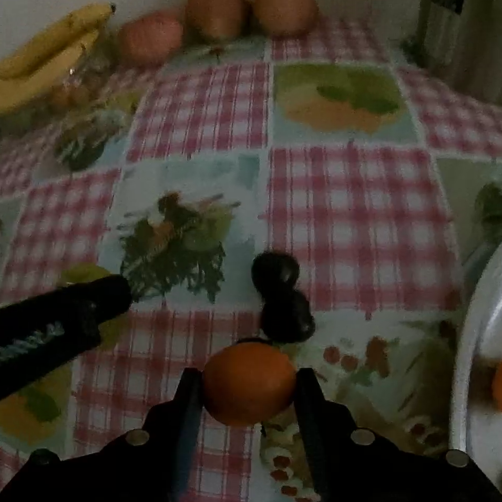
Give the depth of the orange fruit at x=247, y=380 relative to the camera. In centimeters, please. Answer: ~10.8 cm
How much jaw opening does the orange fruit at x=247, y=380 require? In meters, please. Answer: ~0.033 m
